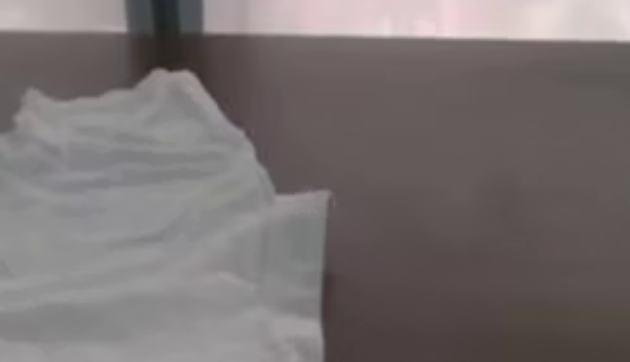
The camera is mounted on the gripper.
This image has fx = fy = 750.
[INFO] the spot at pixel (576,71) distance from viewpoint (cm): 66.6
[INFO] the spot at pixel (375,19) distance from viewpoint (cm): 95.5
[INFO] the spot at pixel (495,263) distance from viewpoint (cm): 40.8
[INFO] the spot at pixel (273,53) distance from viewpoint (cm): 71.3
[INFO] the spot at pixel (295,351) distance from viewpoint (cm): 32.1
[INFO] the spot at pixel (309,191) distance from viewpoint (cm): 47.5
